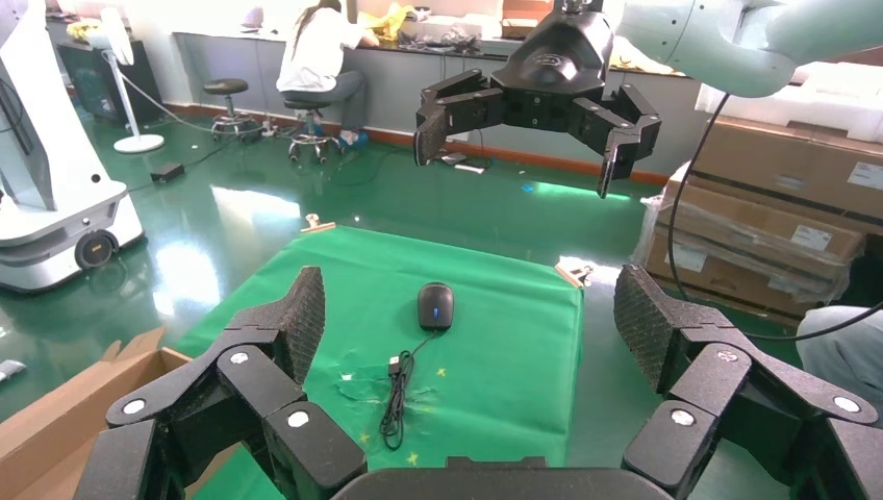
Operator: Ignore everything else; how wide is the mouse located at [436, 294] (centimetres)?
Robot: Approximately 5.8cm.
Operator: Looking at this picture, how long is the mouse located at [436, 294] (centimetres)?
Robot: Approximately 8.1cm.
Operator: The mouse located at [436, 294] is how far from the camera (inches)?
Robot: Approximately 29.4in.
